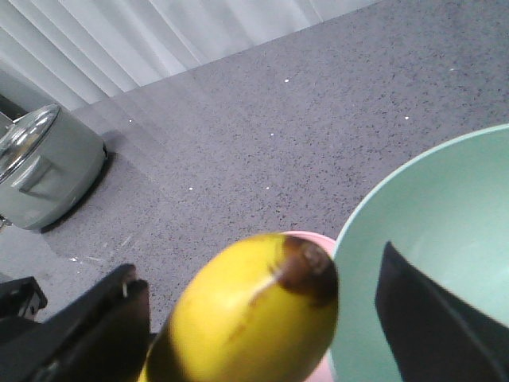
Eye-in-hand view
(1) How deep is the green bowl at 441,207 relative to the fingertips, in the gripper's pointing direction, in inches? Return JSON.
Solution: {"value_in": 5.7}
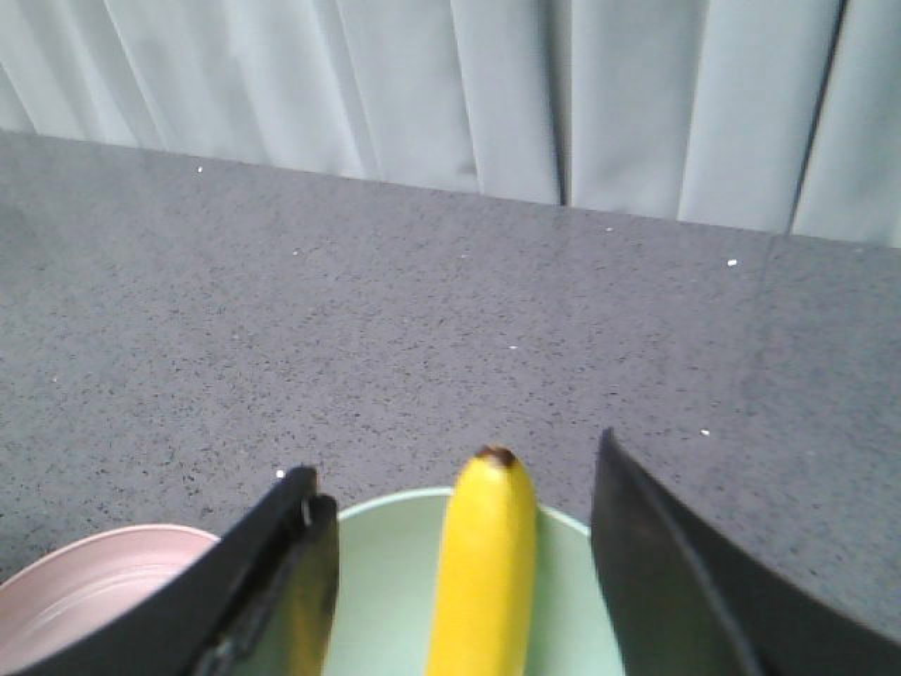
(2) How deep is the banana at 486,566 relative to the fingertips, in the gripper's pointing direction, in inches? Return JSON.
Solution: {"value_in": 2.4}
